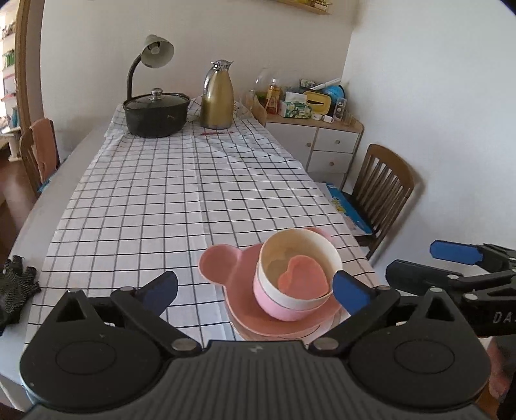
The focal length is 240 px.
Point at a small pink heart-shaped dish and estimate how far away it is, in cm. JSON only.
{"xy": [302, 276], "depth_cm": 33.0}
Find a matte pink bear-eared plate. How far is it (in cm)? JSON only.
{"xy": [223, 267], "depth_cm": 35.9}
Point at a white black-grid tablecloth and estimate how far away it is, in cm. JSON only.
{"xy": [168, 194], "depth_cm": 56.1}
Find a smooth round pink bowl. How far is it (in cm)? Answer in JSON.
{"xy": [264, 299], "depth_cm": 30.1}
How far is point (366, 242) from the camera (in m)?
1.056
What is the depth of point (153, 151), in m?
0.726
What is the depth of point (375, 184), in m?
1.167
